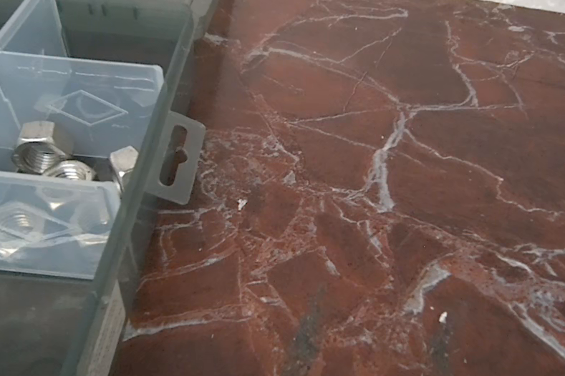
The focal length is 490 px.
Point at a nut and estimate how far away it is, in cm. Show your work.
Pixel: (45, 146)
Endpoints: (12, 160), (64, 130)
Apparent size = sqrt((64 - 12)^2 + (160 - 130)^2) = 60 px
Physical size ≈ 2.6 cm
Distance from the camera = focal length * physical size / apparent size = 490 * 2.6 / 60 = 21.2 cm
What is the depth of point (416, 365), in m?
0.189
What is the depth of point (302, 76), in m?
0.306
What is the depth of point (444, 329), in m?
0.200
